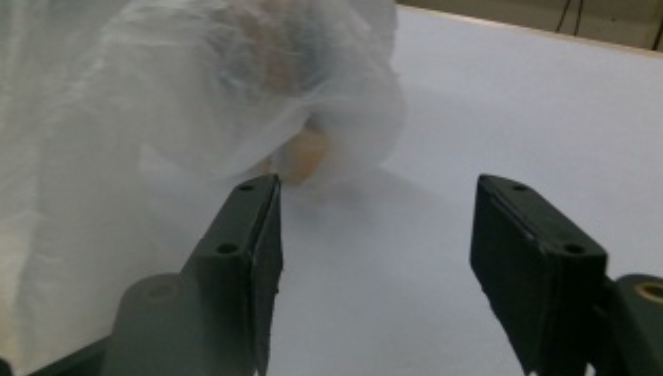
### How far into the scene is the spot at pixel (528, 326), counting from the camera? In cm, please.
7.7 centimetres.

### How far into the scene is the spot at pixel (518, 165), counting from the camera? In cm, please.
30.2 centimetres.

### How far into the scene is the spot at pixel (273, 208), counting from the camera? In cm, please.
9.3 centimetres.

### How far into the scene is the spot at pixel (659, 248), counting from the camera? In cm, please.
23.7 centimetres.

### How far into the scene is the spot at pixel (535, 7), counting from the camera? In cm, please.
147.4 centimetres.

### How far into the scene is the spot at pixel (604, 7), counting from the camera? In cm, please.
136.4 centimetres.

